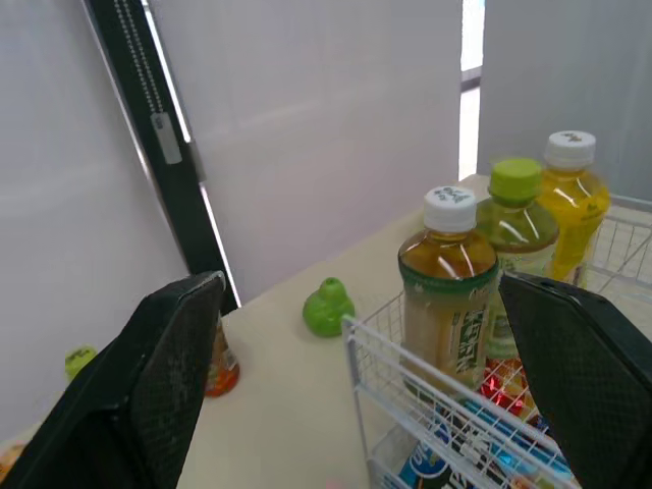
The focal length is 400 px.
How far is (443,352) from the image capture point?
0.823 feet

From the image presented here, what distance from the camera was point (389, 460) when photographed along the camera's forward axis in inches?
15.42

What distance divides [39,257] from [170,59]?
0.357m

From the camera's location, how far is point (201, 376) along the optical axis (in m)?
0.083

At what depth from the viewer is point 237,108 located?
2.289ft

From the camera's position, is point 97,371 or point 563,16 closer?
point 97,371

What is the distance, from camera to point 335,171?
0.872 metres

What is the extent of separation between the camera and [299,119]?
2.551ft

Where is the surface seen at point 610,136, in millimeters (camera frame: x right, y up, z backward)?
(635, 243, -888)

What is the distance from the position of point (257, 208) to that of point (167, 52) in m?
0.308

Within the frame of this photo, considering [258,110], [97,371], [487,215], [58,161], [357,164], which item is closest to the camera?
[97,371]

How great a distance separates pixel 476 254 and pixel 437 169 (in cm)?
88.8

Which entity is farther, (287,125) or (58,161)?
(287,125)

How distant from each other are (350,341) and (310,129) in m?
0.599

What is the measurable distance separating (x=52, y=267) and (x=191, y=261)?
0.209m

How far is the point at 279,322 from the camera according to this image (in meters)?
0.623

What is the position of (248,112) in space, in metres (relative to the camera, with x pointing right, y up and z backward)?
(-0.141, 0.235, -0.712)

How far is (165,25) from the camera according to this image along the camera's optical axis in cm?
58.5

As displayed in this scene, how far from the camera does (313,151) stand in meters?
0.821

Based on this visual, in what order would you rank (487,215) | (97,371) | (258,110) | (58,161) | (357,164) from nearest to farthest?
(97,371) → (487,215) → (58,161) → (258,110) → (357,164)

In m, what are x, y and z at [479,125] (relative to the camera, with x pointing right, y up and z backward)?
(0.394, 0.308, -1.035)

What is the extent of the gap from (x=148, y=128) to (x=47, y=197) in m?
0.174

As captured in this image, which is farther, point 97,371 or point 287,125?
point 287,125
